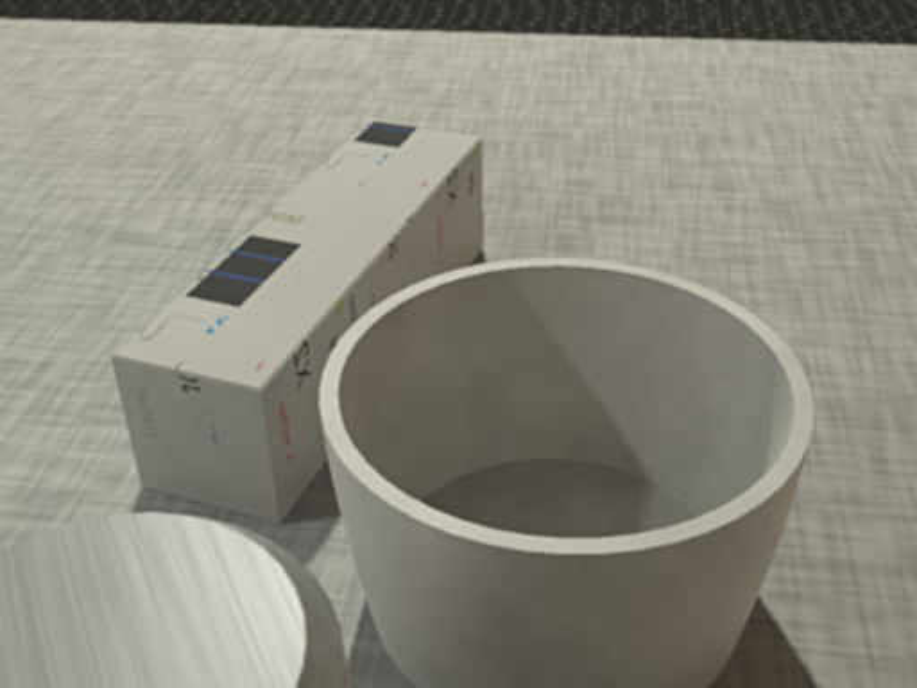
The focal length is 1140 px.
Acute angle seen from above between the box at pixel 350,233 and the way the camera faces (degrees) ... 22 degrees
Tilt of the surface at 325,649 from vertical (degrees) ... 45 degrees
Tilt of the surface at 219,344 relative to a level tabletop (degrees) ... 0 degrees
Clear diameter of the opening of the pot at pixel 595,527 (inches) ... 4 inches
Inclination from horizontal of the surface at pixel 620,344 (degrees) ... 85 degrees
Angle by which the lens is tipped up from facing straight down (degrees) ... 56 degrees
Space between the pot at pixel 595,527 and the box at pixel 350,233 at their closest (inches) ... 1 inch
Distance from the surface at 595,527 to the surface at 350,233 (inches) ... 5 inches
